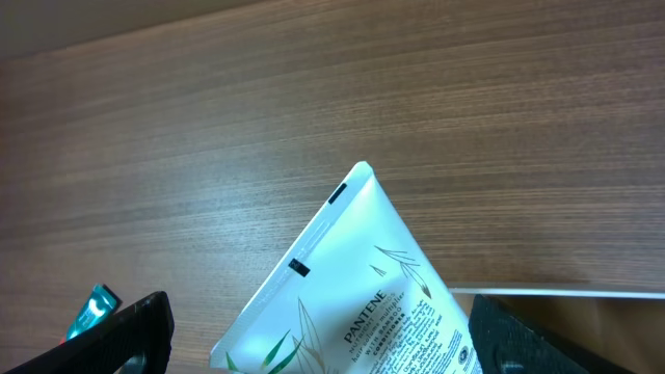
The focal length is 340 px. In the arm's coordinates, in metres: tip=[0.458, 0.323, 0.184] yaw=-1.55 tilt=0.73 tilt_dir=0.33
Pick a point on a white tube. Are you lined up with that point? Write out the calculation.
White tube: pixel (351, 312)
Spot straight below the gripper: (344, 304)
Error right in the image ≈ 0.002 m
Error up in the image ≈ -0.003 m
Image right, in the arm's axes = (cos(yaw), sin(yaw)) = (cos(-1.55), sin(-1.55)) = (0.021, -1.000)
Image up, in the arm's axes = (-sin(yaw), cos(yaw)) = (1.000, 0.021)
Move = error right · image right + error up · image up = 0.002 · (0.021, -1.000) + (-0.003) · (1.000, 0.021) = (-0.003, -0.002) m
New position = tip + move = (0.458, 0.323) + (-0.003, -0.002) = (0.455, 0.321) m
Length of the move = √((-0.003)² + (-0.002)²) = 0.004 m
Lined up (within 0.02 m)? 0.004 < 0.02, so yes
